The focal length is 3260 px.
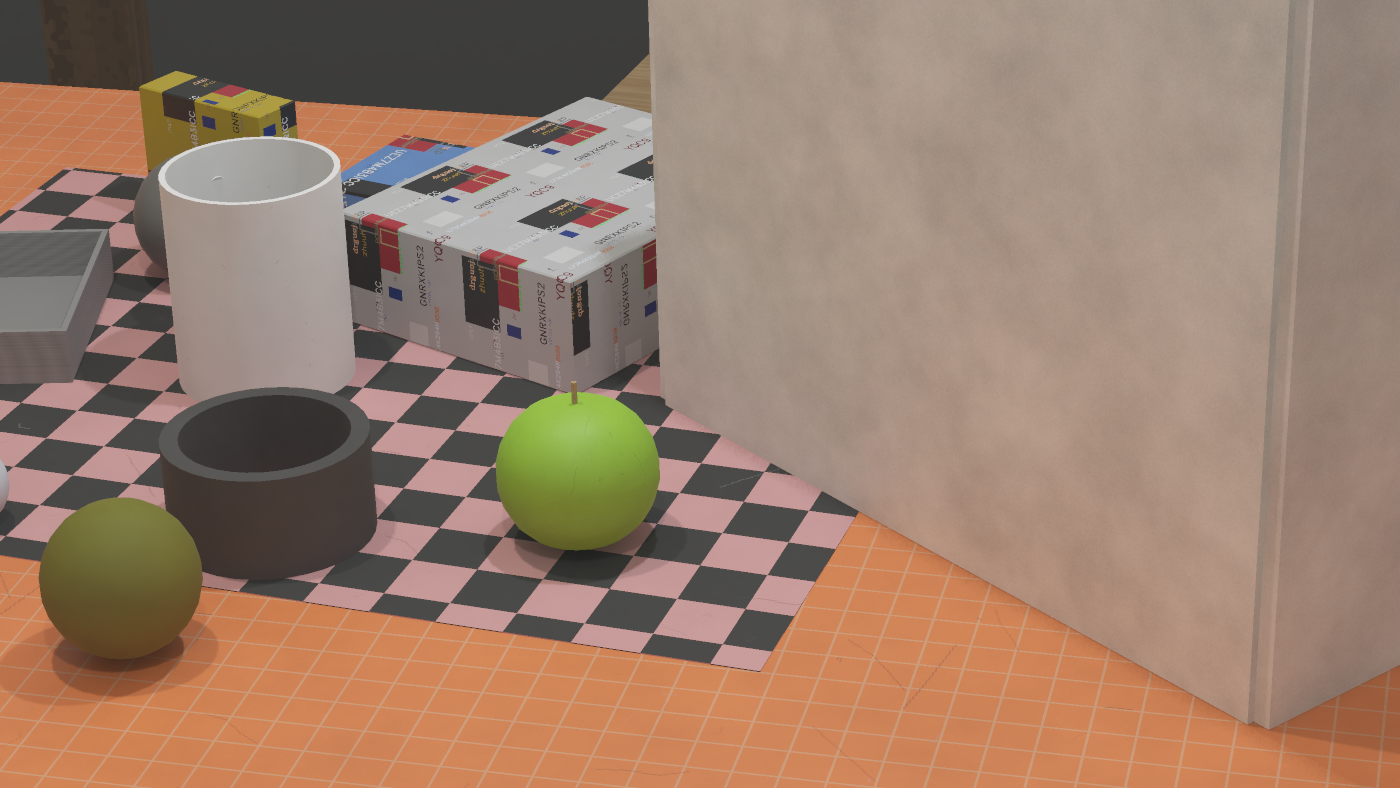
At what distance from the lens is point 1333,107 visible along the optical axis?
3.865 ft

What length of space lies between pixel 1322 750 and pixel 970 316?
0.755 ft

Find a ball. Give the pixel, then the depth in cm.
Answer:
[120,578], 131.5 cm

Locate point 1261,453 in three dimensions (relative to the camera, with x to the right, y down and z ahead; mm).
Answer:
(213, 23, 1235)

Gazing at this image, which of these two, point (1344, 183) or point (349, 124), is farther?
point (349, 124)

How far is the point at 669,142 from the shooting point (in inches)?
58.66

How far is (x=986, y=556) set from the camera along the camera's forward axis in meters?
1.39

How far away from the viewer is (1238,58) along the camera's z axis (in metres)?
1.18

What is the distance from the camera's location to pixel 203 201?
151.8 cm

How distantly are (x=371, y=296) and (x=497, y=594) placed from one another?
284mm

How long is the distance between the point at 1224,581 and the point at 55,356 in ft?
2.01

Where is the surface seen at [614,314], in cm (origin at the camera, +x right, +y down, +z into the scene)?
(-4.1, -3.8, 157.5)

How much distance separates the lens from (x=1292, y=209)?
119.0cm

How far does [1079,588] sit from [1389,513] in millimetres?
135

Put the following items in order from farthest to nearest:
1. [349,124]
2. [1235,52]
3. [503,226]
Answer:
[349,124], [503,226], [1235,52]

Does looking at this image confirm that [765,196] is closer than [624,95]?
Yes

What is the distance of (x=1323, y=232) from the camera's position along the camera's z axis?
119.9 cm

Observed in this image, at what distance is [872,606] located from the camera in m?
1.38
